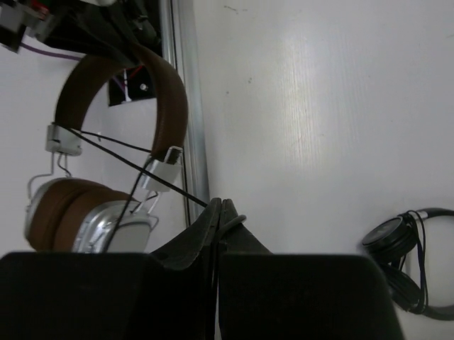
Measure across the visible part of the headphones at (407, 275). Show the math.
True size ≈ 12.5 cm
Edge pixels: (407, 212), (407, 311)
Size in pixels = 311 − 212 = 99 px
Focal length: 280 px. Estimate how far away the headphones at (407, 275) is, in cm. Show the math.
Depth = focal length × true size / size in pixels = 280 × 12.5 / 99 = 35.4 cm
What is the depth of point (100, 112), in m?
0.49
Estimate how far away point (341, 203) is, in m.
0.42
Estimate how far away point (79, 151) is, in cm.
30.3
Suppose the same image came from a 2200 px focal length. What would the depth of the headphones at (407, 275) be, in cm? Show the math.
Depth = focal length × true size / size in pixels = 2200 × 12.5 / 99 = 277.8 cm
